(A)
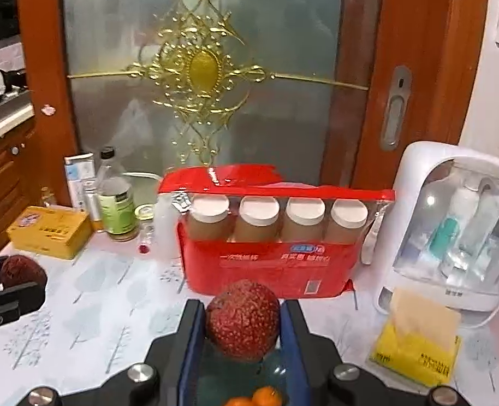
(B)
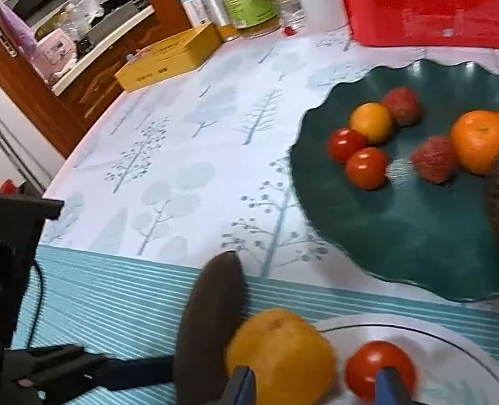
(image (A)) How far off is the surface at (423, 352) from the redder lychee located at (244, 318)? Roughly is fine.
About 416 millimeters, straight-line.
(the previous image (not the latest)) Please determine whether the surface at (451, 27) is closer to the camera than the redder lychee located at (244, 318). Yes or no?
no
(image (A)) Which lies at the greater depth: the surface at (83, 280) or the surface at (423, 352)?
It would be the surface at (83, 280).
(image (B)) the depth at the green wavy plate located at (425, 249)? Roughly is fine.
Roughly 179 millimeters.
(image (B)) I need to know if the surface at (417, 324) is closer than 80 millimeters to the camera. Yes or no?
no
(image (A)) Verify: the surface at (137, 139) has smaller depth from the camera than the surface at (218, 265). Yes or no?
no
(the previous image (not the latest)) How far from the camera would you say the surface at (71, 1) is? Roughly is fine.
About 509 millimeters from the camera.
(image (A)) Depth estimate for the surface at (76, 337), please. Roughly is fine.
Looks like 458 millimeters.
